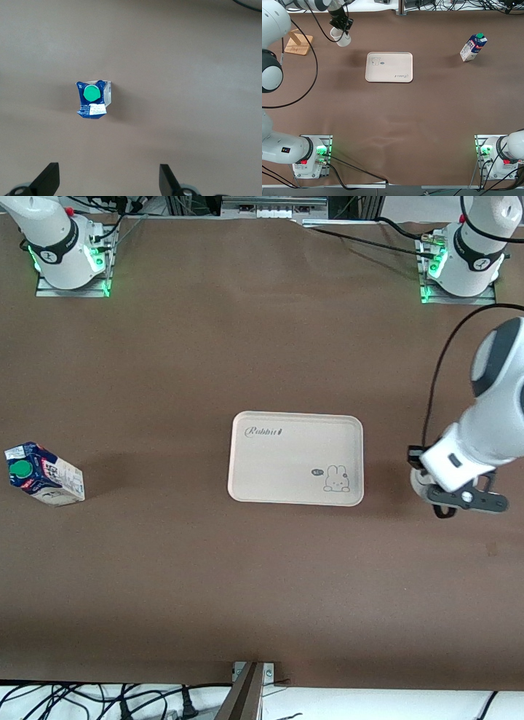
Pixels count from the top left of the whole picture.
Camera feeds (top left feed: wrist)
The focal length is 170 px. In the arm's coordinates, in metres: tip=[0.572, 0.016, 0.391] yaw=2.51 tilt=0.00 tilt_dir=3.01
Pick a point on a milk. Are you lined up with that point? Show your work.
Milk: at (92, 100)
Where the gripper would land: (117, 110)
Offset right in the picture: about -0.047 m
Offset up in the picture: about 0.051 m
Picture right, in the arm's axes = (cos(yaw), sin(yaw)) = (cos(2.51), sin(2.51)) = (-0.807, 0.590)
Picture up, in the arm's axes = (-sin(yaw), cos(yaw)) = (-0.590, -0.807)
Move = offset right * picture right + offset up * picture up = -0.047 * (-0.807, 0.590) + 0.051 * (-0.590, -0.807) = (0.008, -0.069) m
Goal = tip + move = (0.572, 0.016) + (0.008, -0.069) = (0.580, -0.053) m
Length of the move = sqrt(0.008^2 + (-0.069)^2) = 0.069 m
Lined up (within 0.02 m)? 0.069 >= 0.02, so no
